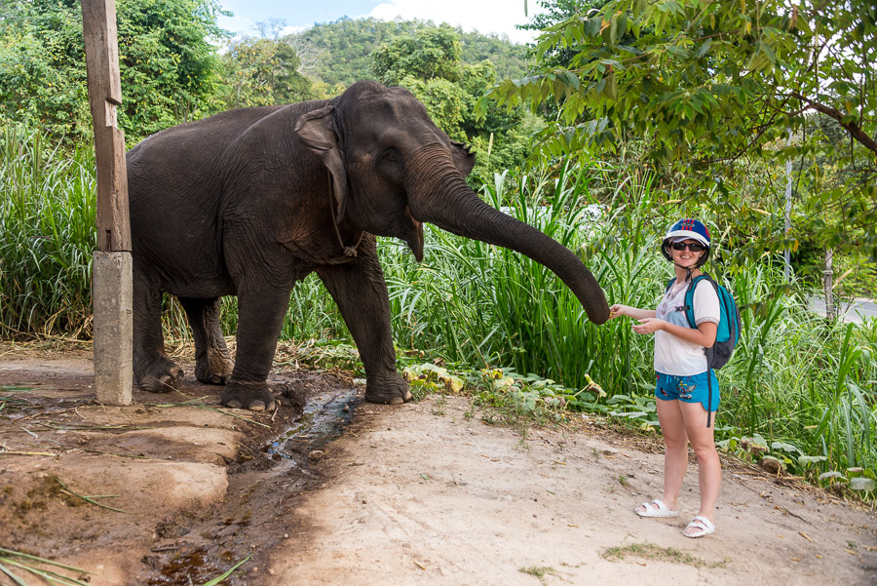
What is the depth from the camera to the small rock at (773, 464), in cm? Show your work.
Opposite edges: (757, 461), (786, 470)
Physical size across the line of sight ≈ 17.5 cm
Size in the image = √((786 - 757)² + (470 - 461)²) = 30 px
Focal length ≈ 720 px
Distance from the camera = focal length × physical size / size in the image = 720 × 17.5 / 30 = 420.0 cm
